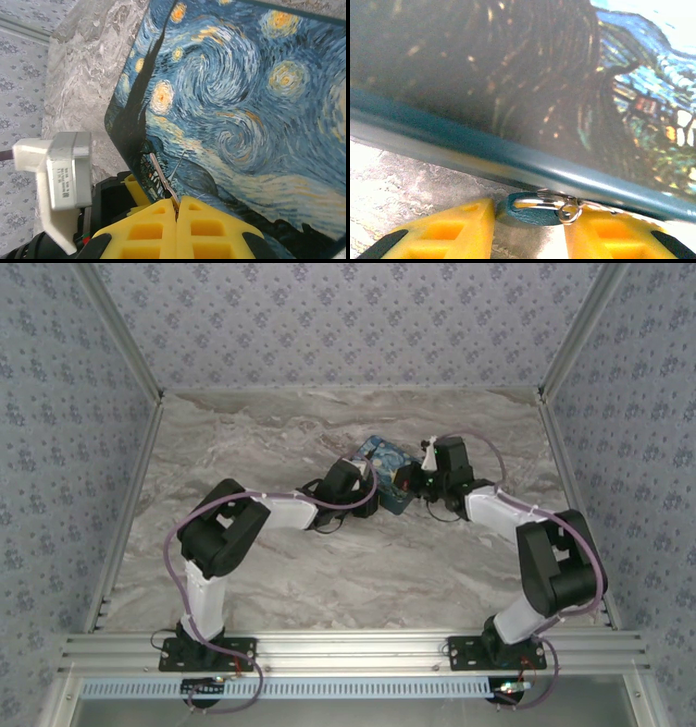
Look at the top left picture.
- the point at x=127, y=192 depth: 0.173 meters.
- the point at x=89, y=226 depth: 0.132 meters.
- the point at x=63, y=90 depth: 0.502 meters.
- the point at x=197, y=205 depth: 0.083 meters.
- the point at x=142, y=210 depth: 0.080 meters.
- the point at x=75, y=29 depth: 0.477 meters.
